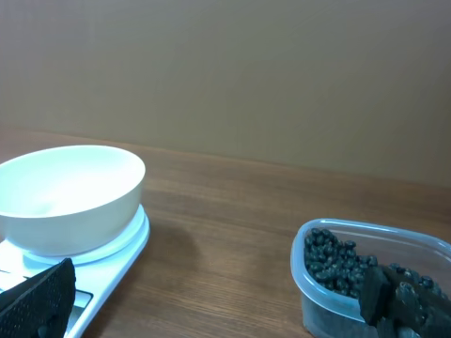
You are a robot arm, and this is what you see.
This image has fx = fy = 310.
The vertical direction in the picture that takes the white scale at pixel 2,268 to the white bowl at pixel 58,196 is up.
Direction to move the gripper sideways, toward the white bowl at pixel 58,196: left.
To come in line with the gripper, the white scale at pixel 2,268 has to travel across the image to the right.
